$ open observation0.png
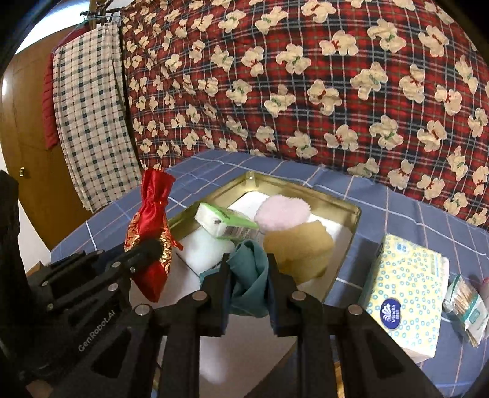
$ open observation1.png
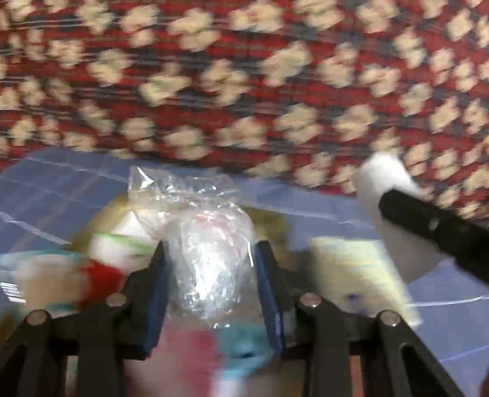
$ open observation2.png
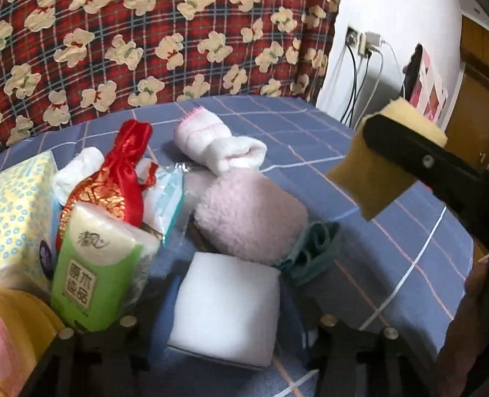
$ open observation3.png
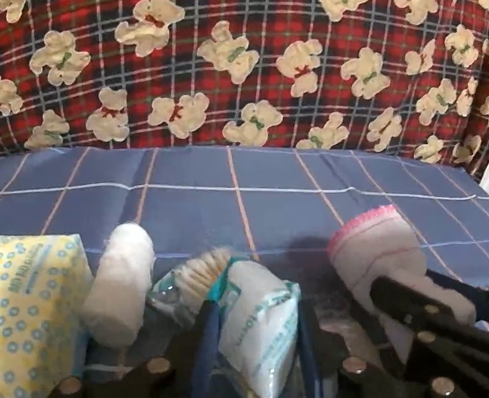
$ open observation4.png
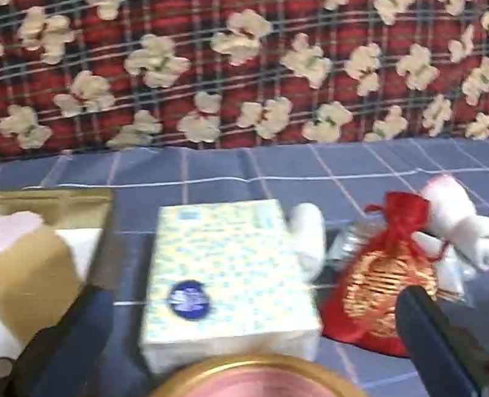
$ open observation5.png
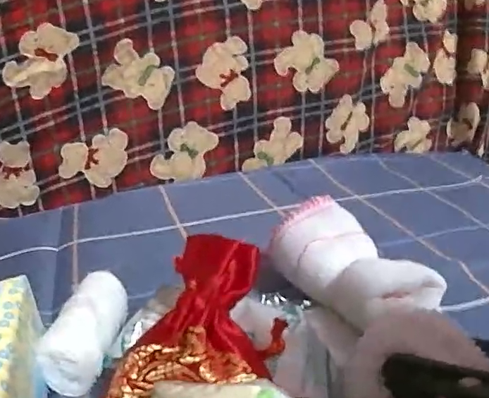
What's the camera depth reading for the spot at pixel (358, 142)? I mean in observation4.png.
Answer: approximately 0.547 metres
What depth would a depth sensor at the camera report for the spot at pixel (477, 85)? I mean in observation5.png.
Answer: approximately 0.538 metres
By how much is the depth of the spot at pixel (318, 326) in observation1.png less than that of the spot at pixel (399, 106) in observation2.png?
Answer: 0.031 metres
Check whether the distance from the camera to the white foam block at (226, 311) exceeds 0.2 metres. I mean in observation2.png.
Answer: no
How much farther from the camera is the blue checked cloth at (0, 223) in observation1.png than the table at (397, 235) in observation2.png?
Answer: 0.040 metres
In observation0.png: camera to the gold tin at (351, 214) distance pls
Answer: approximately 0.225 metres
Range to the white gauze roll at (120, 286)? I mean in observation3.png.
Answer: approximately 0.141 metres
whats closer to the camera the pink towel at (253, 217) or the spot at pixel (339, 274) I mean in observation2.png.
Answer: the pink towel at (253, 217)
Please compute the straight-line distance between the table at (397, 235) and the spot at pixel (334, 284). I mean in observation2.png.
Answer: approximately 0.122 metres
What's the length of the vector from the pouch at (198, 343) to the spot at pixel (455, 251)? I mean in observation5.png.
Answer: approximately 0.253 metres
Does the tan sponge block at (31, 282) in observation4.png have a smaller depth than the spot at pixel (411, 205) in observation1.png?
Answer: no
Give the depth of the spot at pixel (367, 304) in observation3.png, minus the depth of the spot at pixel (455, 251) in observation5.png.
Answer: -0.167 metres
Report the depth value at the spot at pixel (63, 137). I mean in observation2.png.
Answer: approximately 0.267 metres
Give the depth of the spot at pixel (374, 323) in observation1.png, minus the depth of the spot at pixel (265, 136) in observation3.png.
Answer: -0.321 metres
